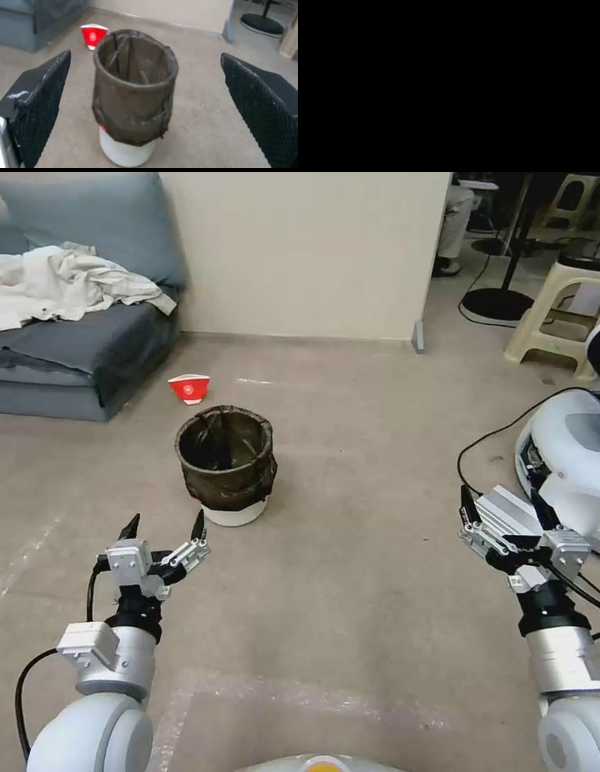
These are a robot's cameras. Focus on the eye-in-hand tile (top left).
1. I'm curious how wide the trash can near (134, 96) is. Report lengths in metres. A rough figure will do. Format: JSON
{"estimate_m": 0.23}
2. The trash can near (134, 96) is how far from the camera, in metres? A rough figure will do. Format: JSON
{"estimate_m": 0.45}
